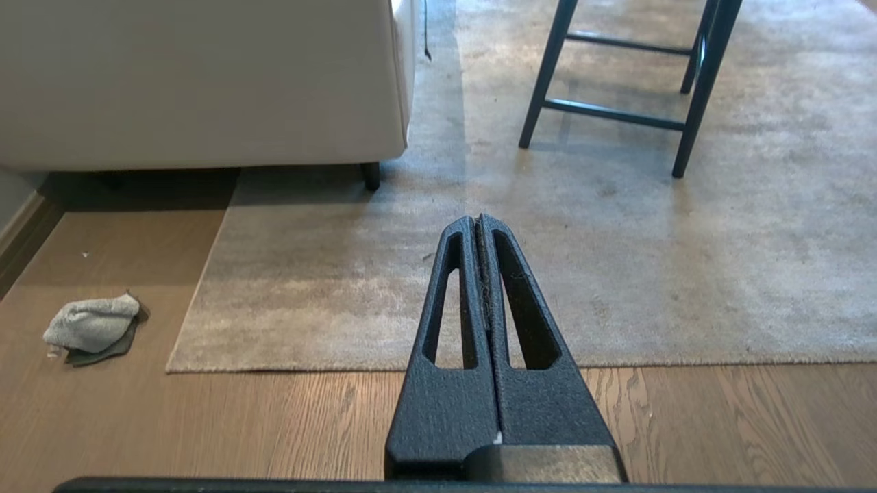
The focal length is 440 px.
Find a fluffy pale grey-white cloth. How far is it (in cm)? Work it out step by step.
Pixel: (90, 324)
Opposite edges: (88, 300), (96, 352)
Apparent size = sqrt((96 - 88)**2 + (352 - 300)**2) = 53 px
Real size ~ 9.8 cm
Distance = focal length * real size / apparent size = 440 * 9.8 / 53 = 81.4 cm
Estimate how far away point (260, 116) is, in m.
0.809
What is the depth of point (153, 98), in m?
0.776
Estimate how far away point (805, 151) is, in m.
1.080
